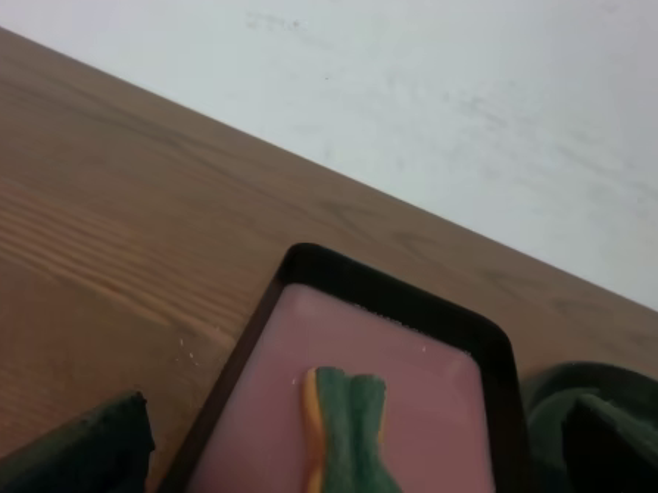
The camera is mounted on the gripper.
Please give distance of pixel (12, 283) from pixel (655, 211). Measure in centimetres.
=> 66 cm.
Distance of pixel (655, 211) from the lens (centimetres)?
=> 57 cm.
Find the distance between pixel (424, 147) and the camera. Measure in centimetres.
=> 58 cm.
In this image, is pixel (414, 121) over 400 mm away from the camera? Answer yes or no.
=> Yes.
